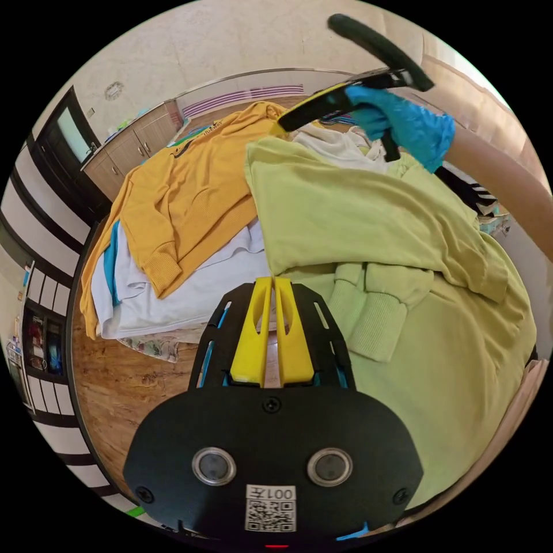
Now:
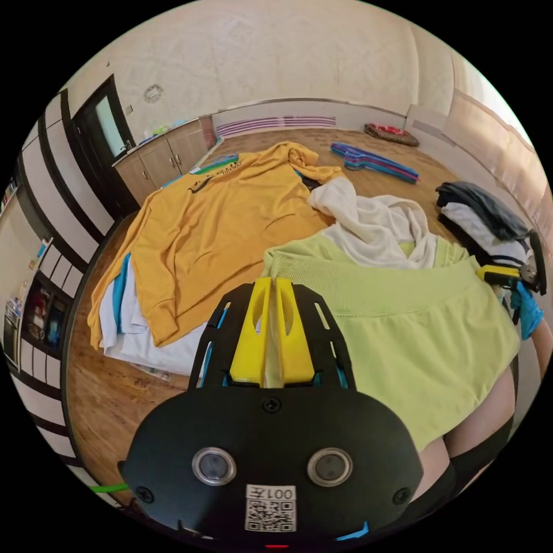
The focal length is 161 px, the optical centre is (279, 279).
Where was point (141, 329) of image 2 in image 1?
[139, 289]
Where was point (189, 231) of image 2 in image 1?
[178, 186]
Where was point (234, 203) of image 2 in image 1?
[221, 152]
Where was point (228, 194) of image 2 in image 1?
[214, 148]
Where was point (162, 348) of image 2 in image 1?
[166, 298]
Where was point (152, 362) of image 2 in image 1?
[156, 322]
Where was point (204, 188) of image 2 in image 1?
[186, 151]
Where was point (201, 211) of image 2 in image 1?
[187, 169]
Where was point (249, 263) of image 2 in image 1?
[248, 193]
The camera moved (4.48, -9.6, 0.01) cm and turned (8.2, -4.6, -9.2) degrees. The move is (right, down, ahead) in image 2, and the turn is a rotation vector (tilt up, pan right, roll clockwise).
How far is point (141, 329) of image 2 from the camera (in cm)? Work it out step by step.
Same point in image 1: (139, 289)
Lens distortion: too large to triangulate
Depth ~ 26.4 cm
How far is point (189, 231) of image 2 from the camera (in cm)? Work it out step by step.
Same point in image 1: (178, 186)
Lens distortion: too large to triangulate
Depth ~ 37.6 cm
